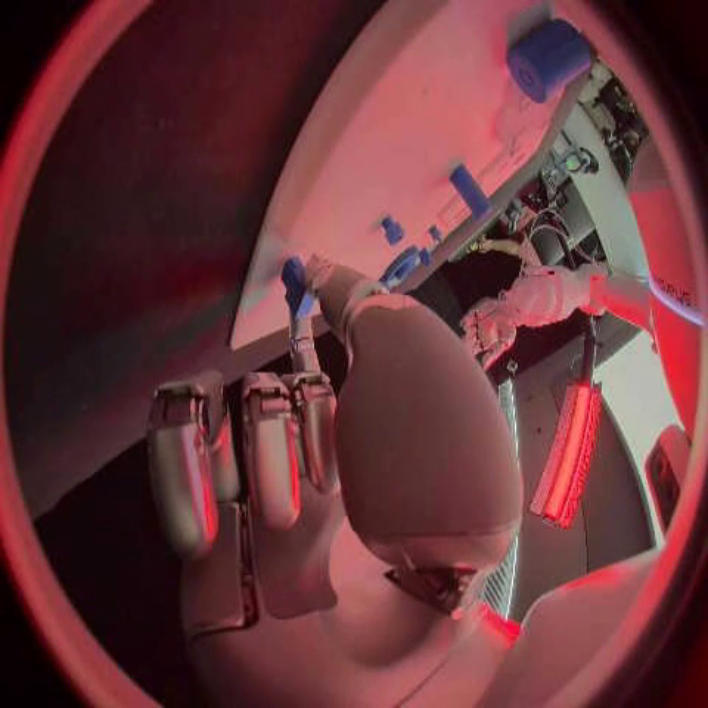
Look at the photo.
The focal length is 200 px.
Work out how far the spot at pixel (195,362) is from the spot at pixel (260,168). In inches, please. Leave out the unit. 5.5
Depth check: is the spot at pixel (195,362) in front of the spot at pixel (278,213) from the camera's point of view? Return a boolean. False
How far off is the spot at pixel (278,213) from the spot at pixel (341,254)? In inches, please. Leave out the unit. 2.6
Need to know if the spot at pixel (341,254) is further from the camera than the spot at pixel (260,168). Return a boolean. True
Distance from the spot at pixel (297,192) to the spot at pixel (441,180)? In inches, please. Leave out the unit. 4.7
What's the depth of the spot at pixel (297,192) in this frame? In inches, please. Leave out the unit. 2.9
